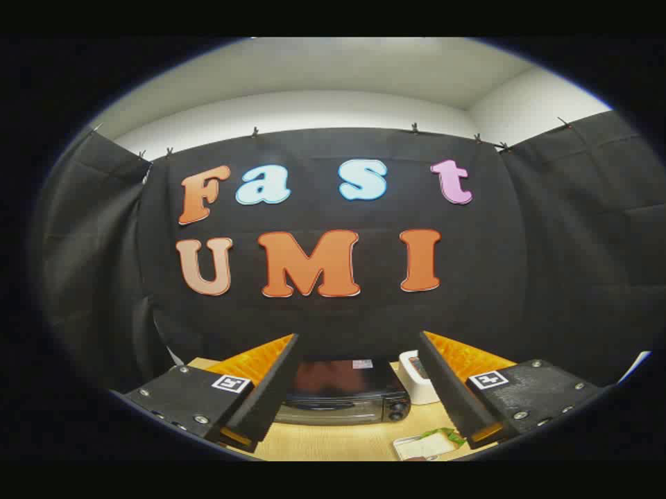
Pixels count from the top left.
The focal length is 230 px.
**Question:** depth from camera for the spot at pixel (200, 275)
(Unit: centimeters)
**Answer:** 94.5

**Question:** depth from camera for the spot at pixel (492, 187)
(Unit: centimeters)
**Answer:** 98.7

**Question:** depth from camera for the spot at pixel (354, 118)
(Unit: centimeters)
**Answer:** 172.3

**Question:** depth from camera for the spot at pixel (313, 98)
(Unit: centimeters)
**Answer:** 173.6

**Question:** depth from camera for the spot at pixel (339, 229)
(Unit: centimeters)
**Answer:** 95.2

**Question:** depth from camera for the spot at pixel (469, 201)
(Unit: centimeters)
**Answer:** 97.2

**Question:** Estimate how far from the lens the spot at pixel (486, 314) is. (Unit: centimeters)
**Answer:** 88.1

**Question:** Estimate the true distance between the spot at pixel (313, 98) and the spot at pixel (354, 118). (Unit: centimeters)
**Answer:** 51.9

